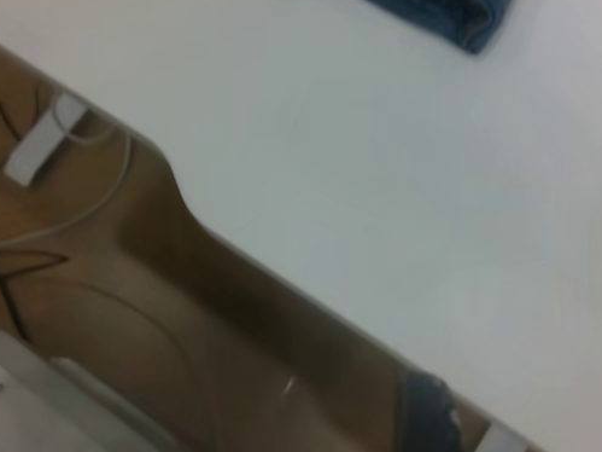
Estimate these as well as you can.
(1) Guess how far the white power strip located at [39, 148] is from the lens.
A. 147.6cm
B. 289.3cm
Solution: A
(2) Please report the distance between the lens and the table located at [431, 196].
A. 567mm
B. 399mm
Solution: B
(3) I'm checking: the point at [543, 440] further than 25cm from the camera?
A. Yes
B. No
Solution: A
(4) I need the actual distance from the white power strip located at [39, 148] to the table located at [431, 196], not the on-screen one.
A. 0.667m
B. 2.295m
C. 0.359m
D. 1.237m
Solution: D
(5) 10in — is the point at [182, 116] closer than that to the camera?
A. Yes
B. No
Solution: B
